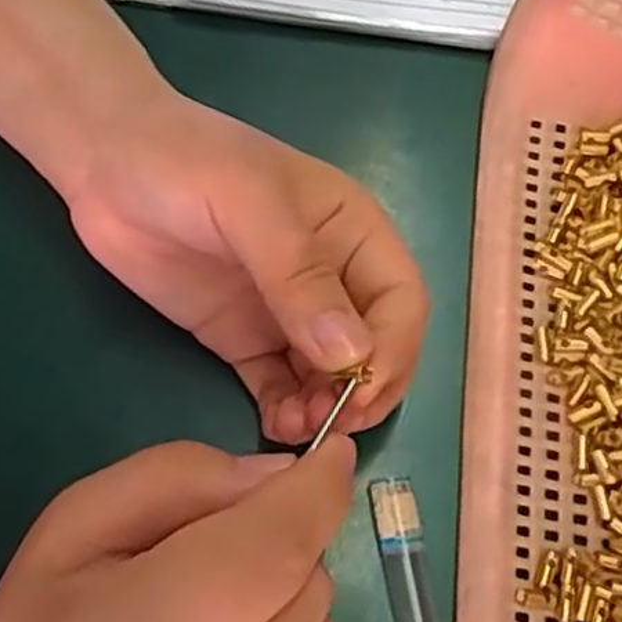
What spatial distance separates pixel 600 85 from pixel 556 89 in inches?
0.60

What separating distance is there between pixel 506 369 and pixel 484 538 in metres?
0.052

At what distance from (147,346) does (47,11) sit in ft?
0.371

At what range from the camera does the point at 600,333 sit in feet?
0.845

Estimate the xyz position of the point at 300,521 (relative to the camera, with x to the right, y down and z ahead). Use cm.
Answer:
(-0.2, 4.1, 16.3)

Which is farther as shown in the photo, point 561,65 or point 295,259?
point 561,65

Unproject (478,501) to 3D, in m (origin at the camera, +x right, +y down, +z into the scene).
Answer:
(0.050, 0.057, 0.251)

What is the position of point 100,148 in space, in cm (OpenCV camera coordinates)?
(-5.9, -4.6, 23.0)

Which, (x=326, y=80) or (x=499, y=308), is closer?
(x=499, y=308)

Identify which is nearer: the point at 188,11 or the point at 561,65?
the point at 561,65

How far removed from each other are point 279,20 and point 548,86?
10.4cm

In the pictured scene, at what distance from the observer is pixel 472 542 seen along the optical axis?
0.810 ft

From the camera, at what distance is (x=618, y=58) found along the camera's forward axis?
284 mm

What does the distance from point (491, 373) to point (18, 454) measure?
162 mm

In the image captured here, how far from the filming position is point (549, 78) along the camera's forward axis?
0.940 feet

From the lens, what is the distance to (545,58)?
0.285 m

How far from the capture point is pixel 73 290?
0.289 meters

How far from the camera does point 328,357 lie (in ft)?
0.651

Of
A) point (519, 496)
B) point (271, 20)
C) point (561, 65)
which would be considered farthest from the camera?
point (271, 20)

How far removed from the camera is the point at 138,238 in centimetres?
23.5

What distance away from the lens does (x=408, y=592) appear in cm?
24.3

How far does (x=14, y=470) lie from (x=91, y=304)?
63mm

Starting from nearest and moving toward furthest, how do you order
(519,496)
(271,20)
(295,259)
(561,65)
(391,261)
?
(295,259), (391,261), (519,496), (561,65), (271,20)
